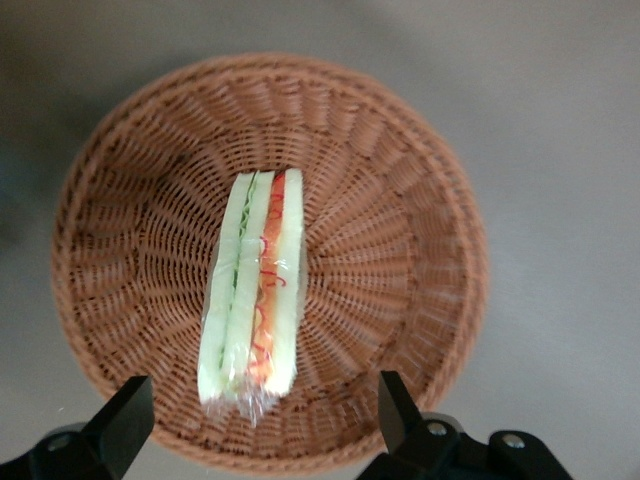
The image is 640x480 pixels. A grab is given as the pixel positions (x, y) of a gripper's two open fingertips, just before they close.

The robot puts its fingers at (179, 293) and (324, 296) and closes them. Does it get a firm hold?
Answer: Yes

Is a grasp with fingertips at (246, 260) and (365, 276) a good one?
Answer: No

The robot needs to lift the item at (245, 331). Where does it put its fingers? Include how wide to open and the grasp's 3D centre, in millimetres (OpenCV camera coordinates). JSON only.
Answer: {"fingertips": [[189, 272], [317, 280]], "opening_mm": 75, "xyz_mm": [-40, 18, 228]}

